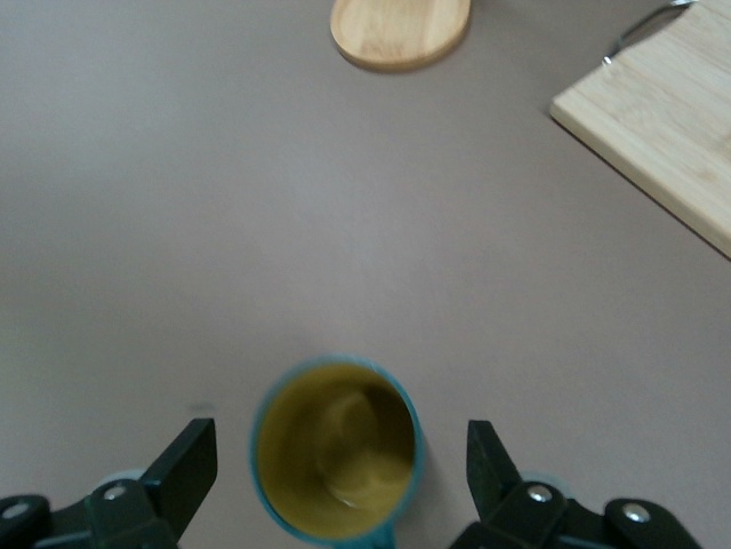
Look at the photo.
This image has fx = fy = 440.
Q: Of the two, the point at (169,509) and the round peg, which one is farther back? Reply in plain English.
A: There isn't a round peg in this view.
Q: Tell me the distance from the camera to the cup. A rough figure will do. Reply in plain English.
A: Approximately 11 inches.
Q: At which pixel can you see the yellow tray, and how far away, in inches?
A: I can't see the yellow tray here.
